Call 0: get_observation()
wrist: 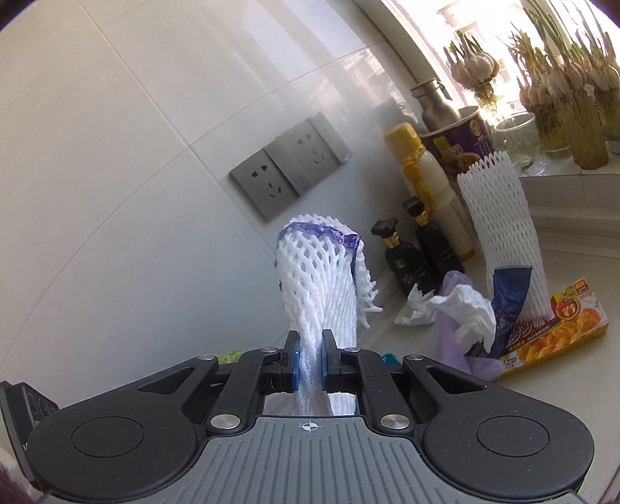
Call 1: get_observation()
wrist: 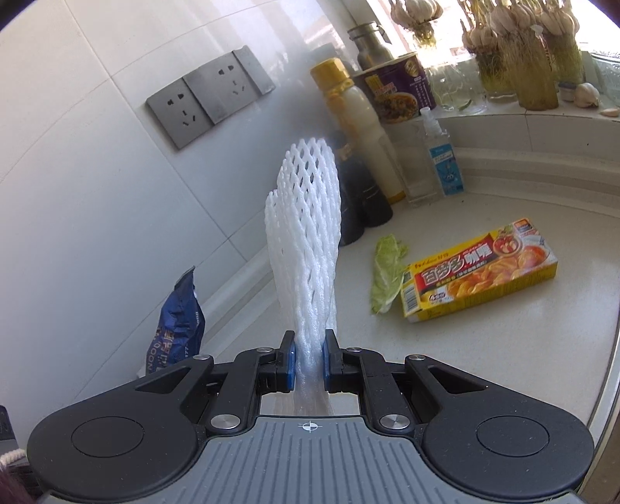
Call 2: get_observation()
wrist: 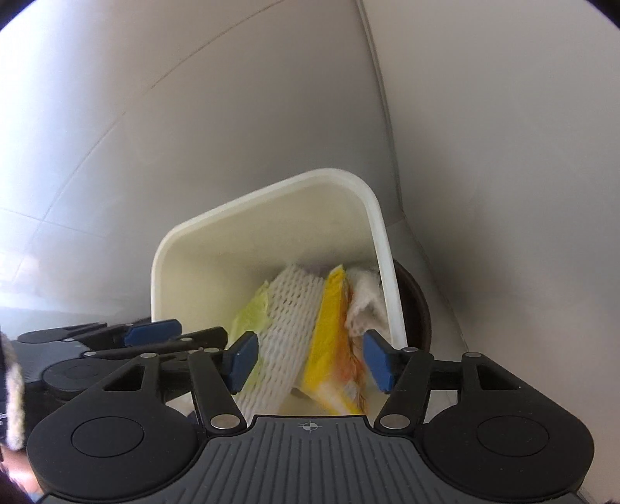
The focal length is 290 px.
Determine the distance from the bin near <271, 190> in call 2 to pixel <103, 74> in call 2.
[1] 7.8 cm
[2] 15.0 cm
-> [2] 15.0 cm
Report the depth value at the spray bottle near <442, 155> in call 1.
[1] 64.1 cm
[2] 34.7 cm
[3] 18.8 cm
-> [2] 34.7 cm
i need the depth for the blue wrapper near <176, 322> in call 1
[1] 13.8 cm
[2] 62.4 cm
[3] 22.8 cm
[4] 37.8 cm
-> [3] 22.8 cm
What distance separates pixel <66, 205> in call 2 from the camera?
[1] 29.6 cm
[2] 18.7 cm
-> [2] 18.7 cm
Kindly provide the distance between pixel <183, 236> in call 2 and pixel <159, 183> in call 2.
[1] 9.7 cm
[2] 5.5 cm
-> [2] 5.5 cm
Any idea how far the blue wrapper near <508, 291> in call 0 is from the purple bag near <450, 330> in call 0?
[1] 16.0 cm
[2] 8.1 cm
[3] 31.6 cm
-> [2] 8.1 cm
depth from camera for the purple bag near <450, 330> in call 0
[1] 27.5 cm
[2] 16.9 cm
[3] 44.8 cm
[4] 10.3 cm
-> [1] 27.5 cm
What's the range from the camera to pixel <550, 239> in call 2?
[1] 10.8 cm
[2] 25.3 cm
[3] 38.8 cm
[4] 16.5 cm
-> [1] 10.8 cm
